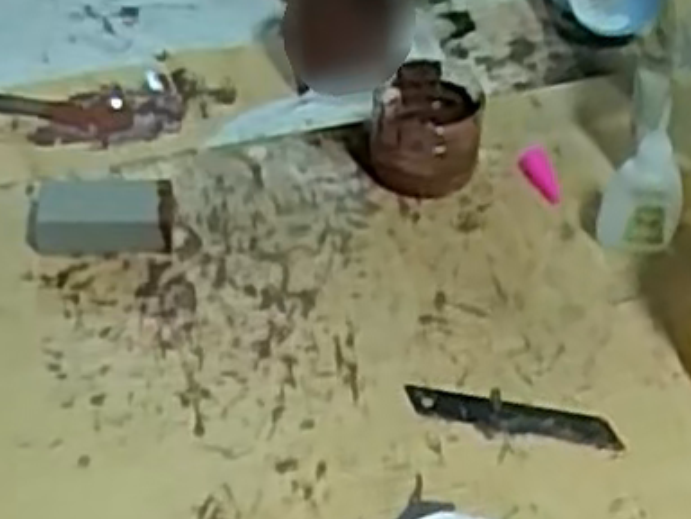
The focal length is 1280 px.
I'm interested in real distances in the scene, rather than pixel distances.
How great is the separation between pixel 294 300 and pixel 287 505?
0.123 m

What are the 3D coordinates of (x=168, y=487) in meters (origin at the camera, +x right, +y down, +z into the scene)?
(-0.078, 0.100, 0.567)

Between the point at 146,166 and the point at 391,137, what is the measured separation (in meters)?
0.142

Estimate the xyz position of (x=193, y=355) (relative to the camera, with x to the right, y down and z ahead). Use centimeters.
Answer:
(-7.4, 4.7, 62.5)

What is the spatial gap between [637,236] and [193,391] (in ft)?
0.834

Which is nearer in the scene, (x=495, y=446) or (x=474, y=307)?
(x=495, y=446)

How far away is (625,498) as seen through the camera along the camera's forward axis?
57.9cm

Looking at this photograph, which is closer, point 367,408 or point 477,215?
point 367,408

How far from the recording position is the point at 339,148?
2.470 ft

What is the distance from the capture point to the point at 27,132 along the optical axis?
2.525ft

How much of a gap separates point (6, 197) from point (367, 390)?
23.7 centimetres

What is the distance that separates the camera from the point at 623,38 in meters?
0.854

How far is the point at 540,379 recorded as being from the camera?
2.059 feet

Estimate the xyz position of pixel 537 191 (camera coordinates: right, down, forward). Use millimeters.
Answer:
(112, -39, 743)

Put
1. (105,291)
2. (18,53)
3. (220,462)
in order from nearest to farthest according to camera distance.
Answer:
1. (220,462)
2. (105,291)
3. (18,53)

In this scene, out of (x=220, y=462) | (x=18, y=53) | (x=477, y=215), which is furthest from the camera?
(x=18, y=53)

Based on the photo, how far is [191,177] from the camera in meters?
0.732

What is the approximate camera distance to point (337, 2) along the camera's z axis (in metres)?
0.895

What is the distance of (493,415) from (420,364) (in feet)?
0.151

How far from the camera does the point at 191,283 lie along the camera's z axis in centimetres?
66.3

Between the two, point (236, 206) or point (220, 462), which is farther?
point (236, 206)

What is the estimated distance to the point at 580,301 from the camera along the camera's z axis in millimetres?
662

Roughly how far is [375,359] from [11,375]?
17.5cm
